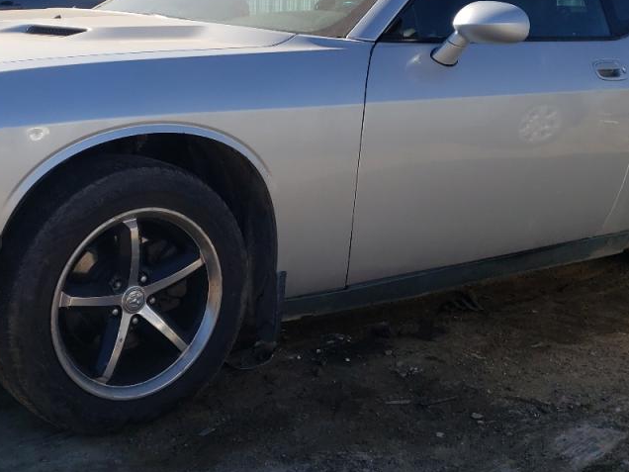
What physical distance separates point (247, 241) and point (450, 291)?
164cm

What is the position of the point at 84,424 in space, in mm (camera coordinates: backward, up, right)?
(-3002, -576, -702)

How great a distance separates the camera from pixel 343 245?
3.47 m

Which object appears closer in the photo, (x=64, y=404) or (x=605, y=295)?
(x=64, y=404)

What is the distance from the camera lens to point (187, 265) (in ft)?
10.3

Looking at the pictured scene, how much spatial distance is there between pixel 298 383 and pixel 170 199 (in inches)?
38.0

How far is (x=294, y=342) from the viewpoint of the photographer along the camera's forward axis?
399 cm

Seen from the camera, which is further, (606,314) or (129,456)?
(606,314)

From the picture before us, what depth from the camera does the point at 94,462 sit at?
2962 mm

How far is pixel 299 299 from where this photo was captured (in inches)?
137

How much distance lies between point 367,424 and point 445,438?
26cm

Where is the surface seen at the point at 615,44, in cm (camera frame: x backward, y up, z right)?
(-427, 82, 128)

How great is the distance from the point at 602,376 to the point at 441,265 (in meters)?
0.74

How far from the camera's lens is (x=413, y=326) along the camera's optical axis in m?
4.26

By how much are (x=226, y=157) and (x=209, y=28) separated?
0.59m

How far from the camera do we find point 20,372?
282 centimetres

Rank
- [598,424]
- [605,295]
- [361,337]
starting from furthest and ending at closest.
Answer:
1. [605,295]
2. [361,337]
3. [598,424]

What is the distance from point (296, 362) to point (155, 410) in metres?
0.79

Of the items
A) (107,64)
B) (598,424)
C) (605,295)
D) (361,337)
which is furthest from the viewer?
(605,295)

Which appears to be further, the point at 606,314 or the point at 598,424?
the point at 606,314

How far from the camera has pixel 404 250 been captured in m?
3.67

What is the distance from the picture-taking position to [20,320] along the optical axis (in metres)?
2.77

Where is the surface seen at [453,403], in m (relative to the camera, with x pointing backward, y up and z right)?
(-3.53, -0.59, 0.48)
